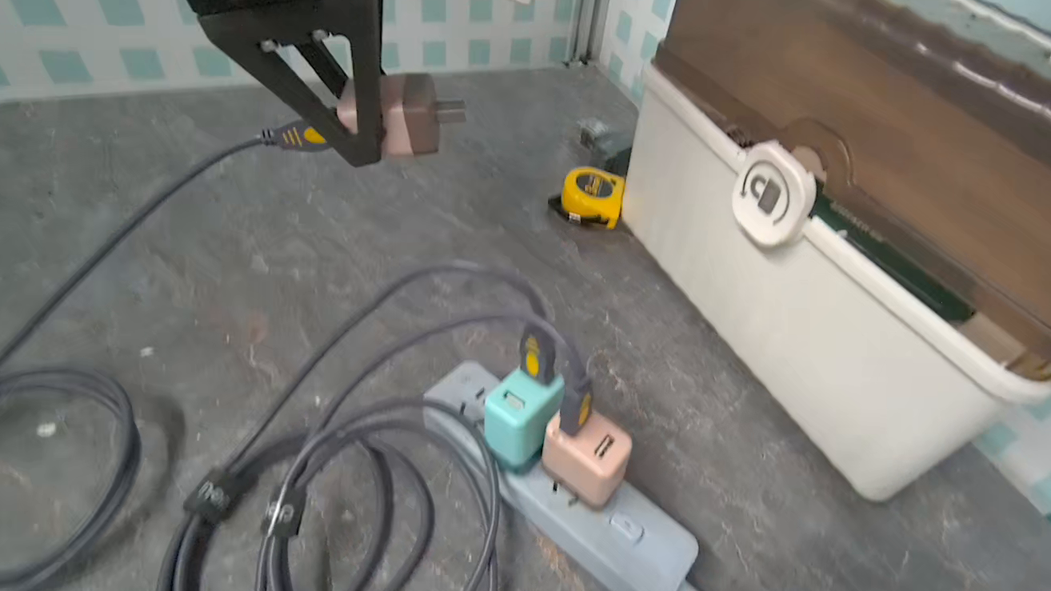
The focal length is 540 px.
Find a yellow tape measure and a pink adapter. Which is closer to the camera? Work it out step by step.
Yellow tape measure: pixel (593, 197), depth ≈ 47.6 cm
Pink adapter: pixel (586, 457), depth ≈ 25.9 cm
Comparison: 25.9 < 47.6
Answer: pink adapter
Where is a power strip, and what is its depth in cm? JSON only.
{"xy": [609, 545], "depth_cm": 28.1}
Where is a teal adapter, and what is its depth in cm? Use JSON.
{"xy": [521, 415], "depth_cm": 26.4}
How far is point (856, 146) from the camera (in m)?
0.29
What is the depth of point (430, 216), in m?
0.46
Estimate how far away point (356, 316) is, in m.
0.38
